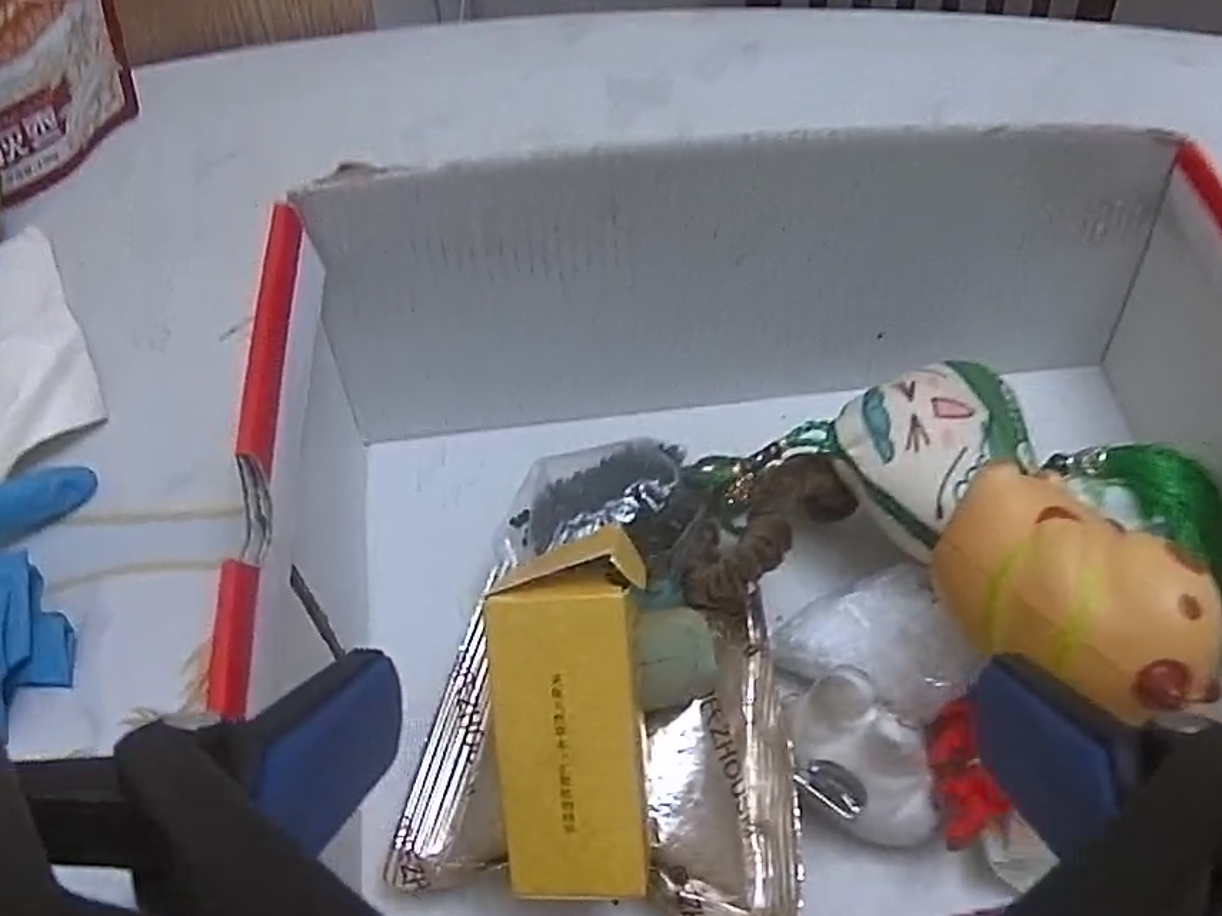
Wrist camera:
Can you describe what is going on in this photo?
An open box with red edging sits on a white surface, holding a mix of items such as a small carton, shiny foil packaging and toys. Two gripper fingers with blue pads reach in from the bottom of the view. Something blue, a piece of white material and a printed packet lie outside the box on the left.
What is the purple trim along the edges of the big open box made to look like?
The trim is red, not purple.
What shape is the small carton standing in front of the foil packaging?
A tall rectangular box.
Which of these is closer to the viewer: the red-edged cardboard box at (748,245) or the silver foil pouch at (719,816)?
Between the silver foil pouch at (719,816) and the red-edged cardboard box at (748,245), the nearer to the camera turns out to be the silver foil pouch.
